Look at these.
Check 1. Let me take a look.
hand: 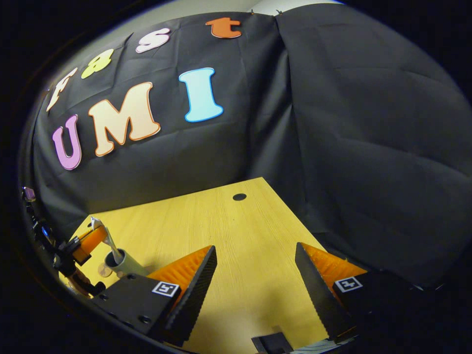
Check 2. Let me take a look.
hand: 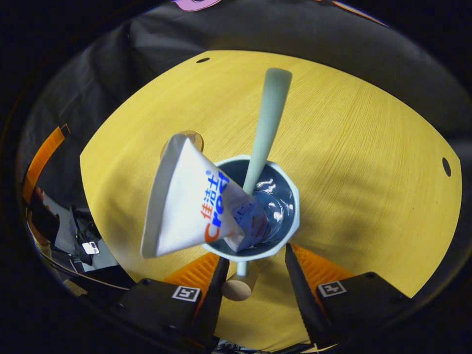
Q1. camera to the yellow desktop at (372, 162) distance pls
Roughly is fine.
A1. around 175 mm

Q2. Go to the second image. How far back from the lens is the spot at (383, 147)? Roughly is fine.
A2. around 177 mm

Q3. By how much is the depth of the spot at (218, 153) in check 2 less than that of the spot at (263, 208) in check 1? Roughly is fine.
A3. 259 mm

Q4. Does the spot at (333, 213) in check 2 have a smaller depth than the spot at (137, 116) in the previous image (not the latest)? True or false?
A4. true

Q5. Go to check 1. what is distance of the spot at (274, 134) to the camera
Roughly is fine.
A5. around 714 mm

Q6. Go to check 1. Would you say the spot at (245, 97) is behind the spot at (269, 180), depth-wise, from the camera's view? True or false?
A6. false

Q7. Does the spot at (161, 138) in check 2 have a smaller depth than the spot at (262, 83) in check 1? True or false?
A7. true

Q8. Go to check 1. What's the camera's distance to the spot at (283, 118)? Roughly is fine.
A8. around 688 mm

